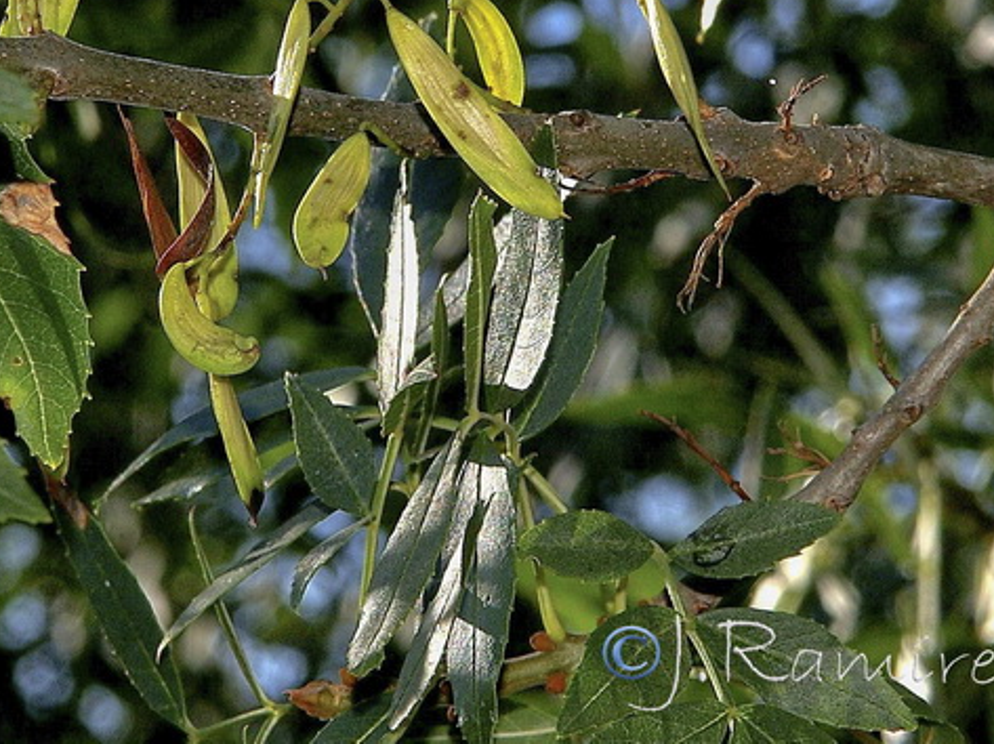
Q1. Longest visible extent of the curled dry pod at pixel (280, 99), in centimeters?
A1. Looks like 3.2 cm.

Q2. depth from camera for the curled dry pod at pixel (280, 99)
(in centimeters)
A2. Its depth is about 36.5 cm.

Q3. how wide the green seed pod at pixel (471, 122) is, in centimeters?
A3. The green seed pod at pixel (471, 122): about 0.8 cm.

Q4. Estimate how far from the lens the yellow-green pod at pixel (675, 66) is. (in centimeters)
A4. Close to 37.9 cm.

